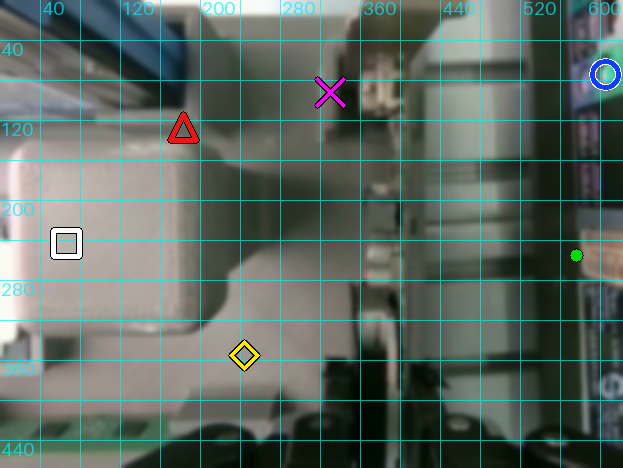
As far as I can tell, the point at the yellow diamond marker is 22.6 cm from the camera.
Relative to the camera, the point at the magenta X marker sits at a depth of 18.2 cm.
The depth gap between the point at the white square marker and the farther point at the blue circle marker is 9.4 cm.
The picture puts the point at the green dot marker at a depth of 20.3 cm.
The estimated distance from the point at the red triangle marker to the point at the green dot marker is 15.0 cm.
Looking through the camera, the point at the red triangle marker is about 18.8 cm away.
